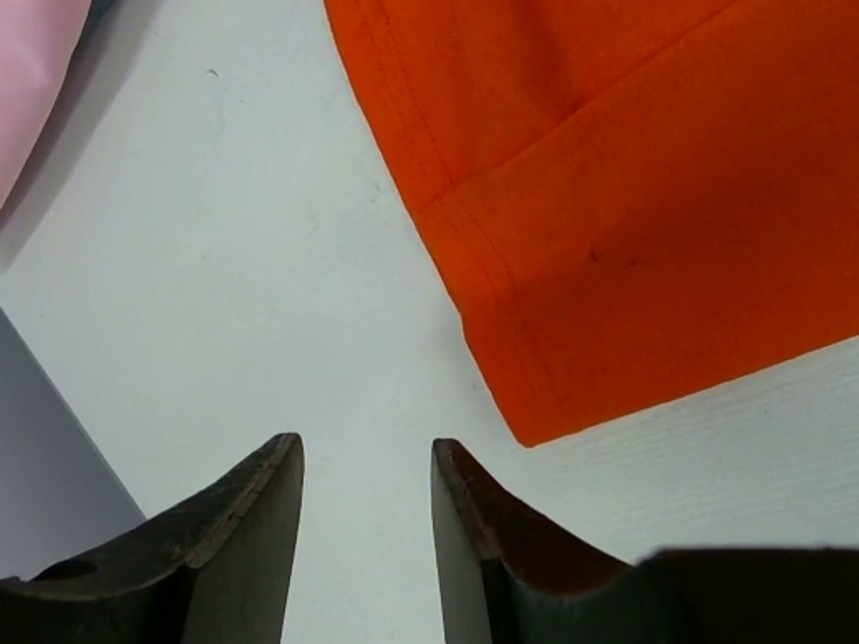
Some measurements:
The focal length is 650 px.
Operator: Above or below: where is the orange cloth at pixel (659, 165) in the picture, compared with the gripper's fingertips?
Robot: Above
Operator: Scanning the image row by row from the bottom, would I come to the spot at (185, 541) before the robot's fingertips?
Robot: Yes
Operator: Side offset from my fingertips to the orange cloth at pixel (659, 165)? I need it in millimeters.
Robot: Right 83 mm
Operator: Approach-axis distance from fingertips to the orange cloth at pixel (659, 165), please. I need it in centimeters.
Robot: 8.3 cm
